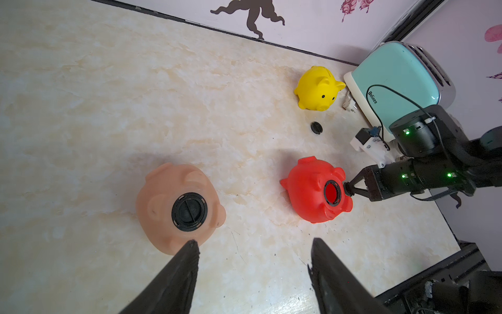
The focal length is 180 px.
- If the two objects were actually the same size, which would look smaller in the image, the red piggy bank at [312, 184] or the yellow piggy bank at [318, 88]?
[A] the yellow piggy bank
[B] the red piggy bank
- A
- Dragging both straight at the camera, does the yellow piggy bank at [318, 88] reach it after the red piggy bank at [312, 184]?
[A] no
[B] yes
- B
